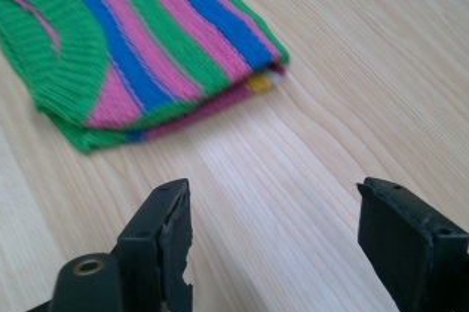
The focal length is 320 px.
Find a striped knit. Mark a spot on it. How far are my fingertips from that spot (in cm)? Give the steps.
Where the fingertips would meet: pixel (274, 196), depth ≈ 11.2 cm
Striped knit: pixel (132, 67), depth ≈ 17.4 cm
Forward = object depth − fingertip depth = 17.4 − 11.2 = 6.2 cm
Right of the fingertips ≈ -7.2 cm
Down from the fingertips ≈ -6.6 cm
Total distance = √(forward² + right² + down²) = √(6.2² + (-7.2)² + (-6.6)²) = 11.6 cm
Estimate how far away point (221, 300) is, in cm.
14.1
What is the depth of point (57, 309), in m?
0.05
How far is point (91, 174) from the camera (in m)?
0.15
